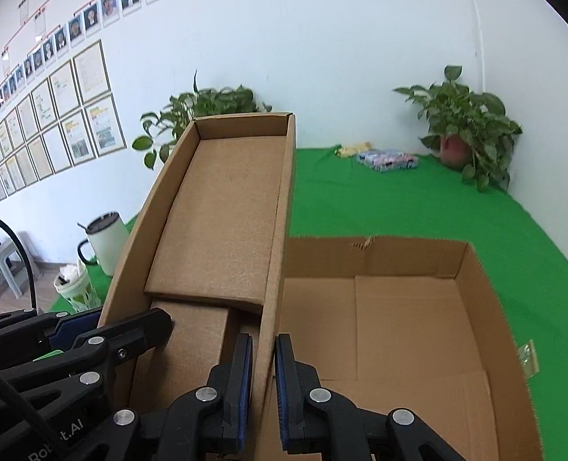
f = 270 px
Q: how far away is the large open cardboard box at 484,282 from the camera in this shot
A: About 28.1 centimeters.
Q: Work out how far the point at 368,245 is from the camera's viewpoint.
A: About 36.4 centimeters.
Q: Please give distance of the white mug at 107,242 from the point at 375,444.
A: It's about 52.2 centimeters.
Q: Would the long narrow cardboard box at 219,211 be more than 36 centimeters from the camera in this shot? True or false?
A: false
Q: What's the range from the camera to the point at 326,363?
A: Depth: 29.0 centimeters.
